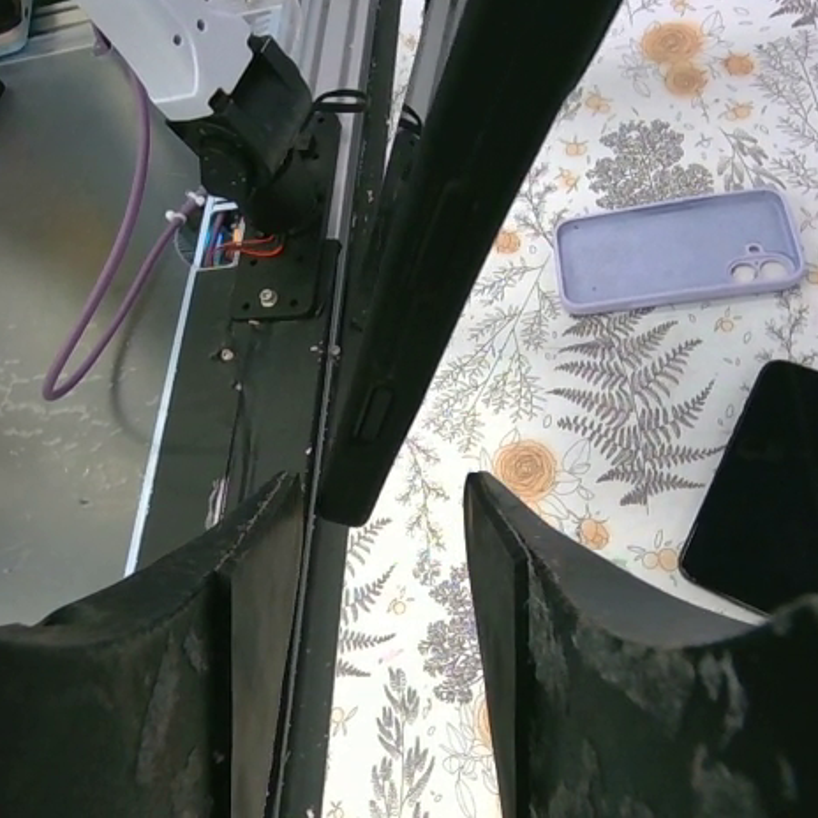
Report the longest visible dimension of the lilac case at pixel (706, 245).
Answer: 15.3 cm
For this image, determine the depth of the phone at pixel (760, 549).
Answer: 38.0 cm
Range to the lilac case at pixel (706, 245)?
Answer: 46.0 cm
